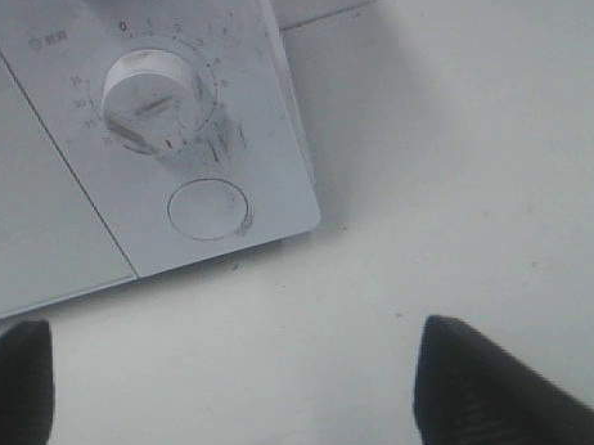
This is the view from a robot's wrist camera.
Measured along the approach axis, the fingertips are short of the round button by 0.162 m.
